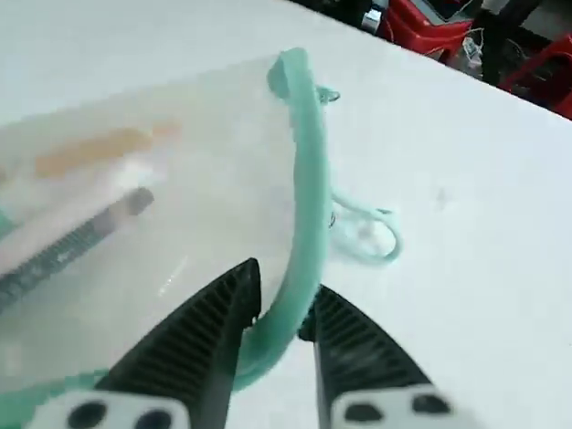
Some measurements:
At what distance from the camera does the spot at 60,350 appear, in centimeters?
I'd say 19.7 cm.
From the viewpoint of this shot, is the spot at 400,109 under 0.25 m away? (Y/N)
N
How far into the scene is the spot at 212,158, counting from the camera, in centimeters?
The camera is 28.2 cm from the spot at 212,158.
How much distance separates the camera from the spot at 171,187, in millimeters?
Roughly 264 mm.
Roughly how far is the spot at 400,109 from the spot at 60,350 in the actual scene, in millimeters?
Looks like 311 mm.
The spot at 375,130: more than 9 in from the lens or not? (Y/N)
Y
